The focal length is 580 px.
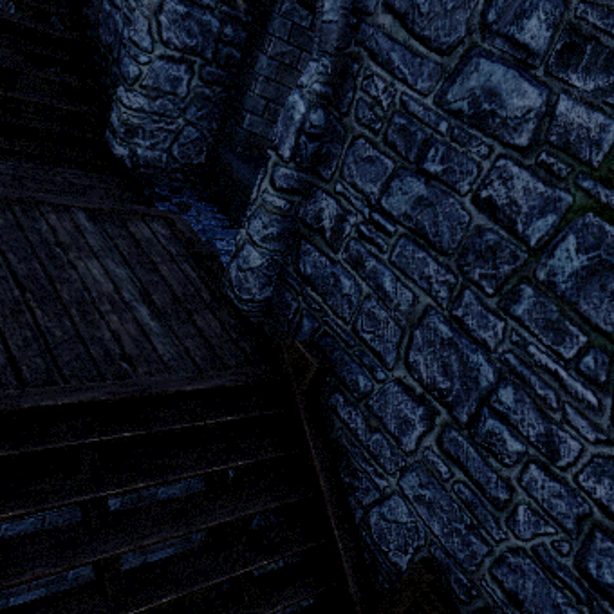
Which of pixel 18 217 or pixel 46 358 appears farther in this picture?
pixel 18 217

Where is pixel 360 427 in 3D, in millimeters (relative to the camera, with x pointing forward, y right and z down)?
(4958, 477, 1071)

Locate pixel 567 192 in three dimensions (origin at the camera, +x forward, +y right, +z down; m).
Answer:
(3.58, 1.62, -0.69)

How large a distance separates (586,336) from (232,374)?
299 cm

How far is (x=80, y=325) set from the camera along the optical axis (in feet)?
16.6

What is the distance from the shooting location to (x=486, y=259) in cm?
402

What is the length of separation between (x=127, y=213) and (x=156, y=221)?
326 millimetres

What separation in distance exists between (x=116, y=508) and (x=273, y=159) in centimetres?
383

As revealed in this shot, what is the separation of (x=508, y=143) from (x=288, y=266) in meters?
2.46

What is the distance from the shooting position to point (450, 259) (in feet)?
14.0

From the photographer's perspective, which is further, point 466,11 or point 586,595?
point 466,11

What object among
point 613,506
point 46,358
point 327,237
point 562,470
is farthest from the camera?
point 327,237

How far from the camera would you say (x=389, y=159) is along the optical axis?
4726 millimetres

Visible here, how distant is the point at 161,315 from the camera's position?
18.6 feet

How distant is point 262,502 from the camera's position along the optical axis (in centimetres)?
472

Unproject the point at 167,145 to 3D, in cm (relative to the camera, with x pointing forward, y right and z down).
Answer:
(824, -182, -207)

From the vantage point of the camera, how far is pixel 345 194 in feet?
16.8

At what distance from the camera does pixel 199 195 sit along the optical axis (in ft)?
28.2

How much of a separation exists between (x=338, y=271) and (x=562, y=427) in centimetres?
237

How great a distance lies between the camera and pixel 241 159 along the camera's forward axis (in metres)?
7.94

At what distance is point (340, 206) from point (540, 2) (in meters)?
2.08

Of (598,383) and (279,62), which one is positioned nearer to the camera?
(598,383)

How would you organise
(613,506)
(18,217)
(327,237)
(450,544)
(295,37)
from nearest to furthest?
(613,506) → (450,544) → (327,237) → (18,217) → (295,37)
